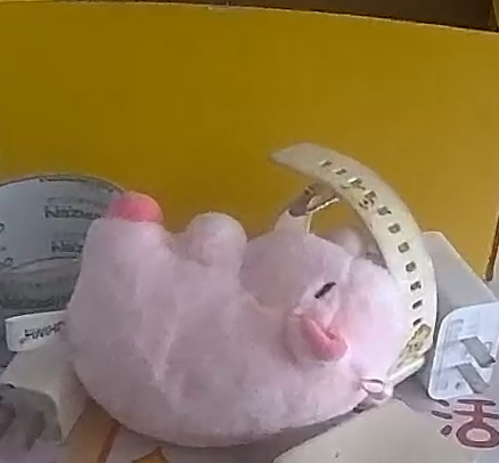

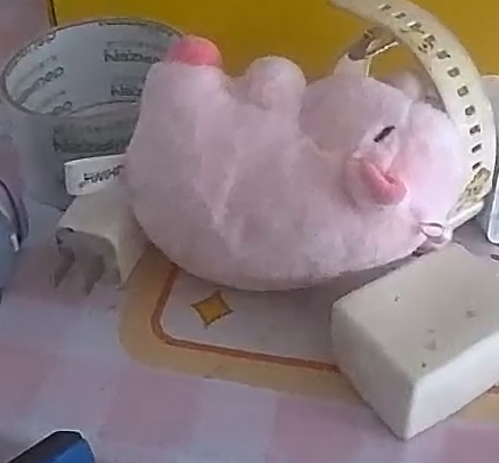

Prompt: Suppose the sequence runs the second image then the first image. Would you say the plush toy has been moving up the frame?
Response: no

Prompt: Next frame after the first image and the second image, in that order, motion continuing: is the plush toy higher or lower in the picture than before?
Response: higher

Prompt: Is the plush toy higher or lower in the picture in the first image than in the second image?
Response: lower

